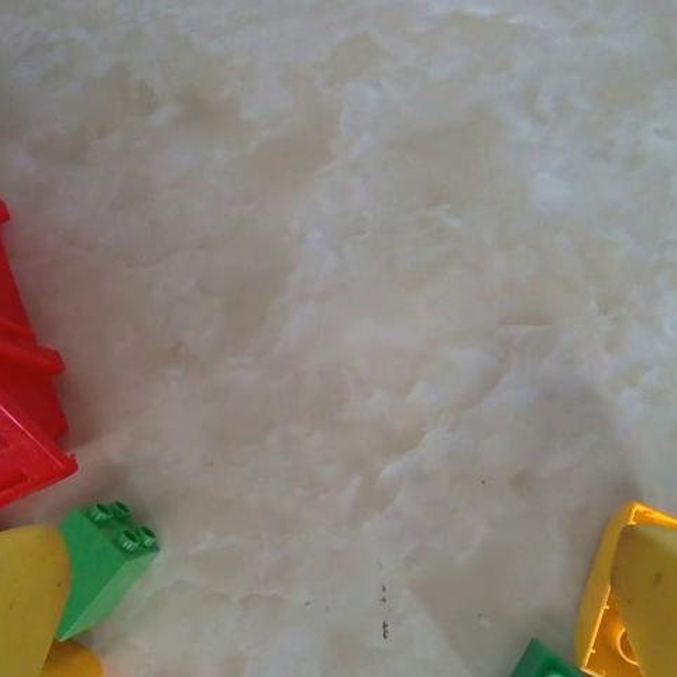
In a left-to-right scan of the image, is the green lego at (109, 549) met after or before the midpoint?
A) before B) after
-> A)
If y coordinates were measured upward from the bottom edge of the photo, which of the yellow lego at (605, 655) or the green lego at (109, 549) would have the smaller y?
A) the yellow lego B) the green lego
-> A)
To separate the yellow lego at (605, 655) from the gripper, is it good advice to move the yellow lego at (605, 655) toward the camera image's left?
A) yes B) no
-> B)
Cropping slivers off the image's lower edge, which object is lost sooner, the green lego at (109, 549) or the yellow lego at (605, 655)?
A) the yellow lego B) the green lego
-> A)
Is less or more of the yellow lego at (605, 655) found on the photo's right half than on its left half?
A) less B) more
-> B)
